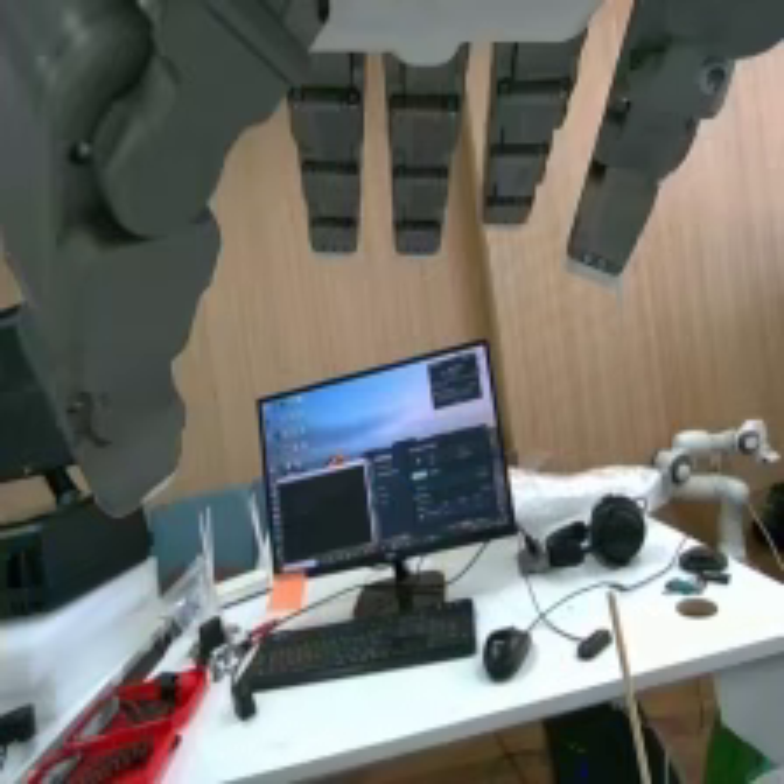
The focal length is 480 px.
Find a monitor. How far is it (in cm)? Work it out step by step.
Pixel: (393, 463)
Opposite edges: (268, 478), (500, 443)
Size in pixels = sqrt((500 - 268)^2 + (478 - 443)^2) = 235 px
Physical size: about 51.7 cm
Distance from the camera = focal length * physical size / size in pixels = 480 * 51.7 / 235 = 105.6 cm
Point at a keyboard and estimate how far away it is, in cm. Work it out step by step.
Pixel: (442, 631)
Opposite edges: (250, 665), (474, 626)
Size in pixels = sqrt((474 - 250)^2 + (665 - 626)^2) = 227 px
Physical size: about 42.5 cm
Distance from the camera = focal length * physical size / size in pixels = 480 * 42.5 / 227 = 89.9 cm
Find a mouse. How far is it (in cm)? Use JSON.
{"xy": [505, 652], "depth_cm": 73.2}
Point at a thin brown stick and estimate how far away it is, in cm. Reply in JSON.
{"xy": [638, 736], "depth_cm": 32.0}
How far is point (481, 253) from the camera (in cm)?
265.6
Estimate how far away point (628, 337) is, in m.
2.547
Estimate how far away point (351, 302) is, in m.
2.745
